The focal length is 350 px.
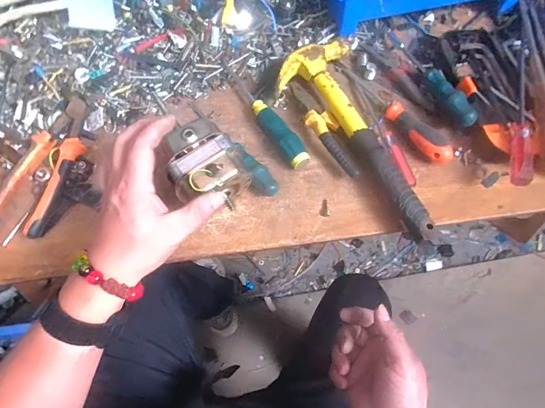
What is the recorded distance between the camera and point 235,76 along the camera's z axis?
0.503m

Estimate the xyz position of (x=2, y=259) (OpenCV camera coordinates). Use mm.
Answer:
(-315, 64, 404)

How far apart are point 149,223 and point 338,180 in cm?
24.9

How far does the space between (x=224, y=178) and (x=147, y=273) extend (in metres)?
0.118

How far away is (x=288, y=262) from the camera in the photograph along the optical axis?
3.735ft

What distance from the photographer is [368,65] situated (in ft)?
1.627

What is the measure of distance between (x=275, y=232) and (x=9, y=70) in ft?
1.448

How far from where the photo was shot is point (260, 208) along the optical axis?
43.3 centimetres

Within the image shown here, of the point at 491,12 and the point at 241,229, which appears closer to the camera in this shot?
the point at 241,229

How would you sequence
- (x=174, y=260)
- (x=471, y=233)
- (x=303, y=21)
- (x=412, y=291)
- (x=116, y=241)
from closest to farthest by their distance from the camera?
(x=116, y=241) < (x=174, y=260) < (x=303, y=21) < (x=412, y=291) < (x=471, y=233)

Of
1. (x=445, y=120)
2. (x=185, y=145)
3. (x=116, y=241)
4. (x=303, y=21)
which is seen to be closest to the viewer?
(x=116, y=241)

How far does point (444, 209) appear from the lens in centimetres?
43.8

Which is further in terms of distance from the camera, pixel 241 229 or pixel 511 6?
pixel 511 6

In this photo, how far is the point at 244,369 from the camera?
3.200 ft

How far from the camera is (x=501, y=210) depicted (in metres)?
0.434

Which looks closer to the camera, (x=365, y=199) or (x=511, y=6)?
(x=365, y=199)

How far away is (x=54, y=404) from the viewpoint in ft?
0.955

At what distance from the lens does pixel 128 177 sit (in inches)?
11.86

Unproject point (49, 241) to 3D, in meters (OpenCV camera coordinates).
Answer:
(-0.267, 0.045, 0.415)

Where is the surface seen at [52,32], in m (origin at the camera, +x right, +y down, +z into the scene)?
(-0.324, -0.253, 0.508)

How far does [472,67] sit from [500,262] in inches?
34.75

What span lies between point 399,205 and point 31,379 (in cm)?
38.9

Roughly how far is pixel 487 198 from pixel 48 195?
542 millimetres
